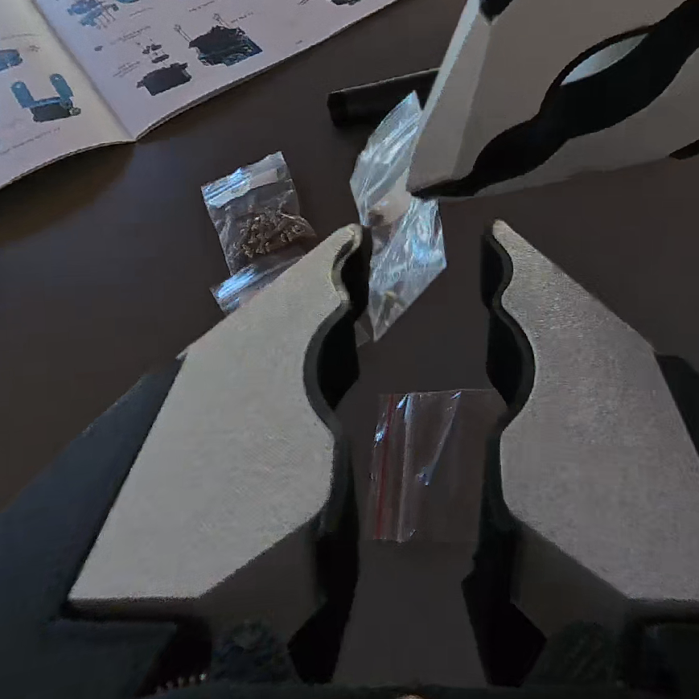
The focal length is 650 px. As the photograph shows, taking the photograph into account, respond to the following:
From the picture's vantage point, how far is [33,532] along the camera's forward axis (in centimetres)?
7.8

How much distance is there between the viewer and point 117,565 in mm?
73

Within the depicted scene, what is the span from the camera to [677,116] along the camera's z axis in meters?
0.13

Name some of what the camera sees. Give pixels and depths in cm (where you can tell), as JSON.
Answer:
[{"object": "screw bag", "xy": [256, 211], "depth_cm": 29.2}, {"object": "half-hidden bag", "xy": [241, 277], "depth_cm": 27.3}, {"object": "small clear bag", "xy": [396, 249]}, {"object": "red-strip bag", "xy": [420, 470], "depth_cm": 21.3}]

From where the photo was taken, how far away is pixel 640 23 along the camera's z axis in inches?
4.24

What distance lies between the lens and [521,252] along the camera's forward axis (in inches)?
4.52

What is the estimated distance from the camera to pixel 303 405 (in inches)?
3.49

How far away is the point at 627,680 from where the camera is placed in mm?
66

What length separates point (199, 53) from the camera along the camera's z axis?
37.0 cm

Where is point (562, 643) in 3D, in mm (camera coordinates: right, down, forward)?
(20, 26, 60)
